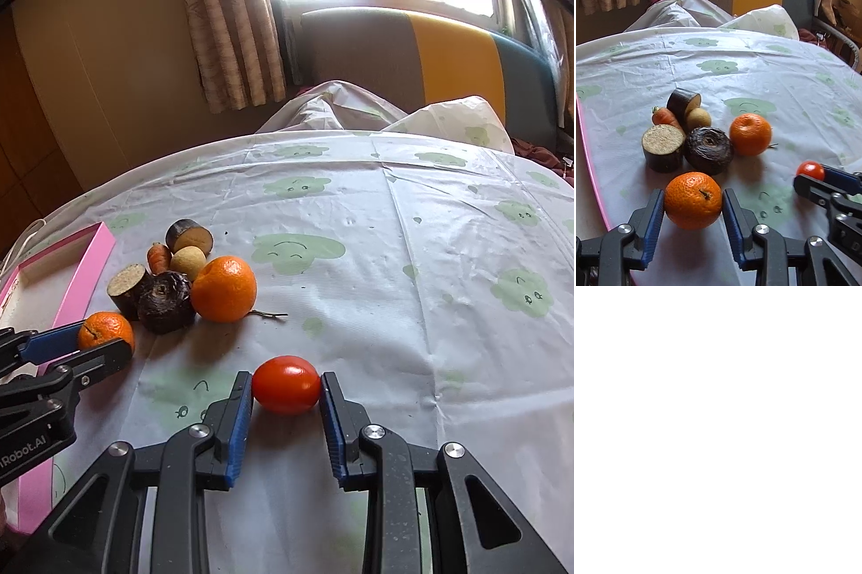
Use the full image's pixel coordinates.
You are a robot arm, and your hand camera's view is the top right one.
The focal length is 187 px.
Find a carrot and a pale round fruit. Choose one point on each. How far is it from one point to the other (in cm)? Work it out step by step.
Carrot: pixel (665, 116), depth ≈ 17.7 cm
Pale round fruit: pixel (698, 119), depth ≈ 17.6 cm
Difference across the image ≈ 3.2 cm
Depth difference = 17.7 - 17.6 = 0.1 cm
Total distance = sqrt(difference across the image^2 + depth difference^2) = sqrt(3.2^2 + 0.1^2) = 3.2 cm
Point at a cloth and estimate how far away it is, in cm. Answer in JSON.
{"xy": [803, 102], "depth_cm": 23.9}
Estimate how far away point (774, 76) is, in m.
0.27
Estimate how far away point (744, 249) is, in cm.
6.8
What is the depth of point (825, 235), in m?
0.12
